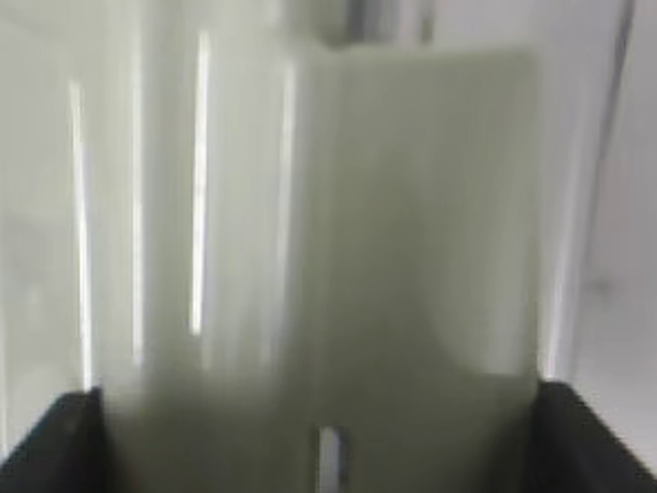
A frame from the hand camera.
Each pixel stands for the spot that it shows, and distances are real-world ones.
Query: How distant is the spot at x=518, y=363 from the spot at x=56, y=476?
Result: 4 cm
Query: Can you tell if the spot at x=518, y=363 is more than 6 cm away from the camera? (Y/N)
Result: Y
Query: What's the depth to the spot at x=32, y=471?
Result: 10 cm
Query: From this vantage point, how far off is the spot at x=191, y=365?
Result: 10 cm
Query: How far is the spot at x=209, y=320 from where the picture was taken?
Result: 10 cm
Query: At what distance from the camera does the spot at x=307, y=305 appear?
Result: 9 cm
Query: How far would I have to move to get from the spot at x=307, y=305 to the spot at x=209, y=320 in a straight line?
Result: 1 cm
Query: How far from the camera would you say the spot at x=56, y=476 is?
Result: 9 cm
